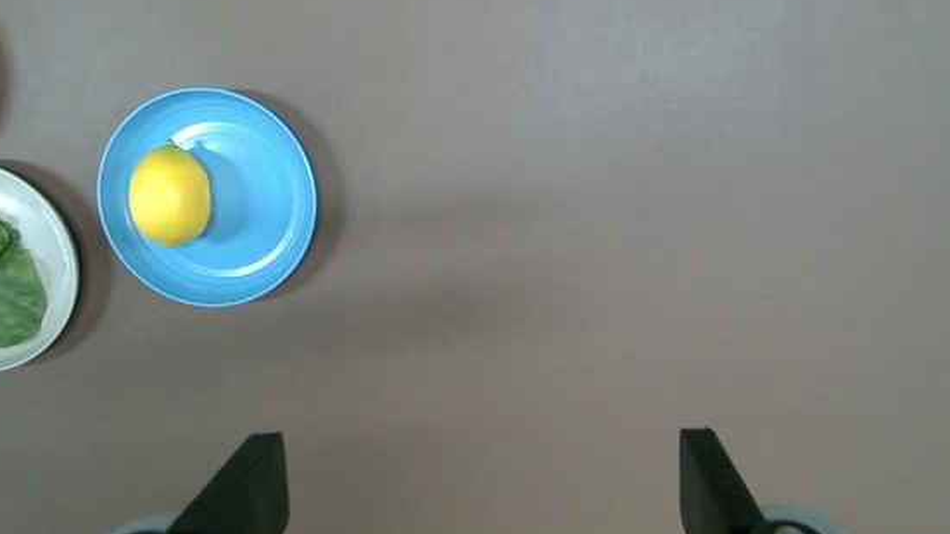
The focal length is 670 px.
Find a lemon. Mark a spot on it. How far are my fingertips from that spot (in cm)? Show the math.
Where the fingertips would meet: at (485, 439), depth ≈ 16.4 cm
Lemon: at (170, 184), depth ≈ 55.5 cm
Ahead = object depth - fingertip depth = 55.5 - 16.4 = 39.1 cm
Right of the fingertips ≈ -28.9 cm
Down from the fingertips ≈ -7.0 cm
Straight-line distance = sqrt(ahead^2 + right^2 + down^2) = sqrt(39.1^2 + (-28.9)^2 + (-7.0)^2) = 49.1 cm
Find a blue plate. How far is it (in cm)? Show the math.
Pixel: (258, 235)
Edge pixels: (97, 197), (315, 197)
Size in the image = 315 - 97 = 218 px
True size ≈ 19.7 cm
Distance = focal length * true size / size in the image = 670 * 19.7 / 218 = 60.5 cm
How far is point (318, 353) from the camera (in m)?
0.639
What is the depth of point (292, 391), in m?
0.645
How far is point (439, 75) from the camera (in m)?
0.600
